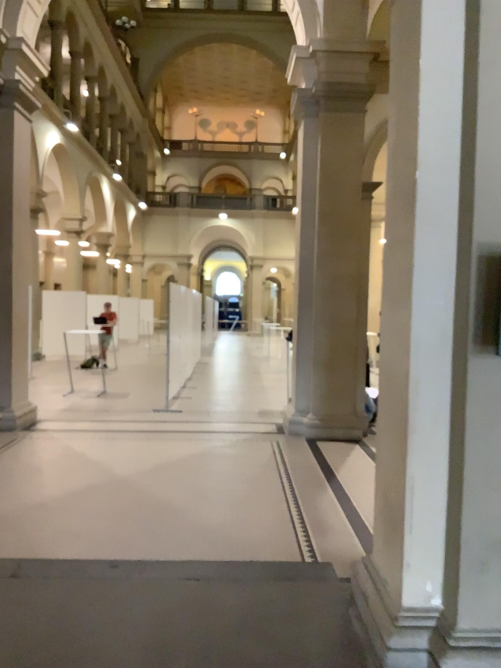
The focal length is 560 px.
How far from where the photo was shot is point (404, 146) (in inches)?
100

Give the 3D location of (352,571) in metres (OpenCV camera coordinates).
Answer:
(0.61, 1.46, 3.36)

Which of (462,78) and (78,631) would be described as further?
(78,631)

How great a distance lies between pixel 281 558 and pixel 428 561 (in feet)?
4.20

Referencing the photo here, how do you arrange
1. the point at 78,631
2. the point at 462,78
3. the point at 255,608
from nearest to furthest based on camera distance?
the point at 462,78 < the point at 78,631 < the point at 255,608

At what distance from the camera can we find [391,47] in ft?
9.54

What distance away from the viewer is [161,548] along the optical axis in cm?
357

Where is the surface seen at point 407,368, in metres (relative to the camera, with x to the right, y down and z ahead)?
(0.68, 0.18, 2.41)

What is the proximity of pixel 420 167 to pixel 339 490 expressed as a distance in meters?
3.20

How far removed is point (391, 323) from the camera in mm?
2719

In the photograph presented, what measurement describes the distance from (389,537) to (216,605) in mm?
982

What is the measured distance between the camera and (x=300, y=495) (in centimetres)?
464

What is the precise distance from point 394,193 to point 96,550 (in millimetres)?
2749

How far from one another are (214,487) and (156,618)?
199cm

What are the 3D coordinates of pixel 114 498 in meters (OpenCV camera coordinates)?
(-1.06, 1.35, 4.43)

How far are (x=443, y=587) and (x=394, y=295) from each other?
50.4 inches

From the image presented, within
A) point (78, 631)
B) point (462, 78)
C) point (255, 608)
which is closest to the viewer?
point (462, 78)

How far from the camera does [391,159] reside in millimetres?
2836

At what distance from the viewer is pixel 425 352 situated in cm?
238

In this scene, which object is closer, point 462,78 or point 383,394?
point 462,78

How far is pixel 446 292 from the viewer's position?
92.8 inches

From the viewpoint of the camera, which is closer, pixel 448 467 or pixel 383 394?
pixel 448 467

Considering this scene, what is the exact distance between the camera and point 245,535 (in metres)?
3.82
